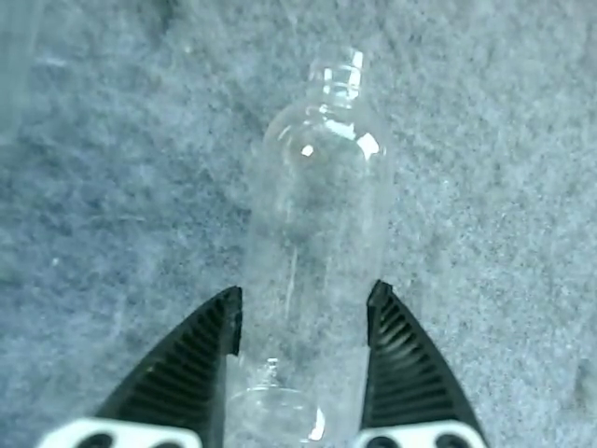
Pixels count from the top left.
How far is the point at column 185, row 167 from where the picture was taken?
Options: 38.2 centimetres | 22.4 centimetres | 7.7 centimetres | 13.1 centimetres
13.1 centimetres
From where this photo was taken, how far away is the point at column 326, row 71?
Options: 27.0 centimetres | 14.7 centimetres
14.7 centimetres
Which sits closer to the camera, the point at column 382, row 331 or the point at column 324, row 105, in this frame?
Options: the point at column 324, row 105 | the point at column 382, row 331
the point at column 382, row 331
